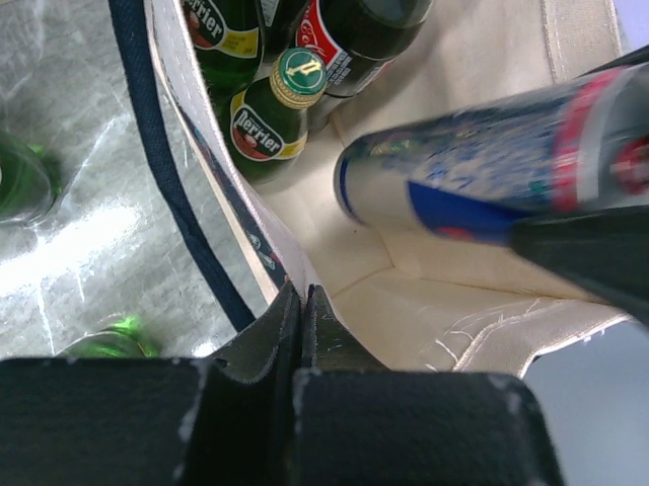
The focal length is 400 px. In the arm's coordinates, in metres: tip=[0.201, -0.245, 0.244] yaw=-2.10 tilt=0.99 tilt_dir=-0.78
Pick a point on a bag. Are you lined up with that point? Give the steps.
Bag: pixel (431, 303)
Where the gripper would land if lowered straight down: (230, 278)
Error right in the picture ≈ 0.117 m
Error up in the picture ≈ -0.014 m
Picture right, in the arm's axes = (cos(yaw), sin(yaw)) = (cos(-2.10), sin(-2.10)) = (-0.505, -0.863)
Picture up, in the arm's axes = (-sin(yaw), cos(yaw)) = (0.863, -0.505)
Move = error right · picture right + error up · picture up = 0.117 · (-0.505, -0.863) + (-0.014) · (0.863, -0.505) = (-0.071, -0.094) m
New position = tip + move = (0.201, -0.245) + (-0.071, -0.094) = (0.130, -0.339) m
Length of the move = √((-0.071)² + (-0.094)²) = 0.118 m
Lined up (within 0.02 m)? 0.118 ≥ 0.02, so no
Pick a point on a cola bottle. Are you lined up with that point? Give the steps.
Cola bottle: pixel (357, 35)
Where the gripper would land if lowered straight down: (230, 278)
Error right in the picture ≈ 0.040 m
Error up in the picture ≈ 0.133 m
Picture right, in the arm's axes = (cos(yaw), sin(yaw)) = (cos(-2.10), sin(-2.10)) = (-0.505, -0.863)
Picture up, in the arm's axes = (-sin(yaw), cos(yaw)) = (0.863, -0.505)
Move = error right · picture right + error up · picture up = 0.040 · (-0.505, -0.863) + 0.133 · (0.863, -0.505) = (0.095, -0.102) m
New position = tip + move = (0.201, -0.245) + (0.095, -0.102) = (0.296, -0.347) m
Length of the move = √(0.095² + (-0.102)²) = 0.139 m
Lined up (within 0.02 m)? 0.139 ≥ 0.02, so no
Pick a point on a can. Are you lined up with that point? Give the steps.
Can: pixel (560, 147)
Where the gripper would land if lowered straight down: (230, 278)
Error right in the picture ≈ 0.042 m
Error up in the picture ≈ 0.039 m
Picture right, in the arm's axes = (cos(yaw), sin(yaw)) = (cos(-2.10), sin(-2.10)) = (-0.505, -0.863)
Picture up, in the arm's axes = (-sin(yaw), cos(yaw)) = (0.863, -0.505)
Move = error right · picture right + error up · picture up = 0.042 · (-0.505, -0.863) + 0.039 · (0.863, -0.505) = (0.012, -0.056) m
New position = tip + move = (0.201, -0.245) + (0.012, -0.056) = (0.213, -0.301) m
Length of the move = √(0.012² + (-0.056)²) = 0.057 m
Lined up (within 0.02 m)? 0.057 ≥ 0.02, so no
